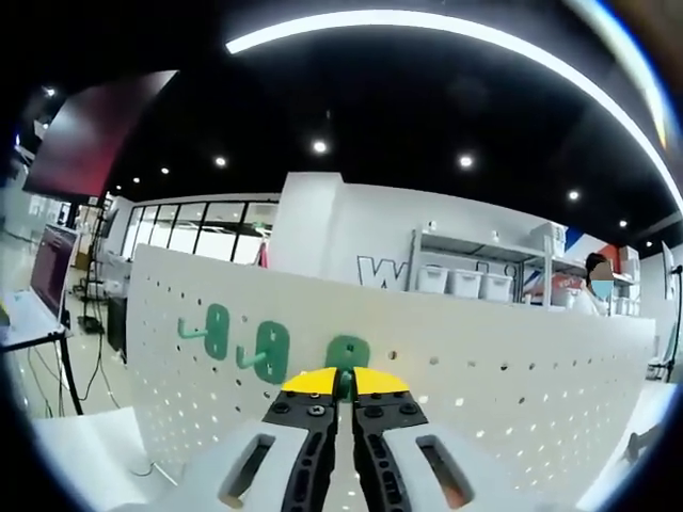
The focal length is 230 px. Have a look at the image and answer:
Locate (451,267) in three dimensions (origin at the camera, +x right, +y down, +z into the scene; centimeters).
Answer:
(123.8, 3.5, 241.6)

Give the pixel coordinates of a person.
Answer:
[593, 299]

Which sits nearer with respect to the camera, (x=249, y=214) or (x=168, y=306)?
(x=168, y=306)

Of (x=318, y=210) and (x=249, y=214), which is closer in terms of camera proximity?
(x=318, y=210)

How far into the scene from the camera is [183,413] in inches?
5.76

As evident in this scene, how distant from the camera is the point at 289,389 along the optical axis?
85mm

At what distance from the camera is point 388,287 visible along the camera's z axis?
2.499m

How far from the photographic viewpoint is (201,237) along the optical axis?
371.7cm

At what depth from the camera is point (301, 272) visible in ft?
7.985

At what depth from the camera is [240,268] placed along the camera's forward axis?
153 millimetres

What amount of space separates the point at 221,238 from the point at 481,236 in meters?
4.076

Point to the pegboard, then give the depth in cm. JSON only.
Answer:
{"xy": [512, 395], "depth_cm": 10.1}

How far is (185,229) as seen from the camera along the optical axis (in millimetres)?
3879

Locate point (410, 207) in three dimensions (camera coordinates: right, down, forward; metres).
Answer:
(0.796, -0.693, 2.619)

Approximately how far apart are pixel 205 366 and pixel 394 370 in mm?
149

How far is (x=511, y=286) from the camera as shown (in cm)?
222.7

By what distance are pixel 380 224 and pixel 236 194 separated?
2882 millimetres

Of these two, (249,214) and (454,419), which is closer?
(454,419)

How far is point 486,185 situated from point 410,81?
1640mm
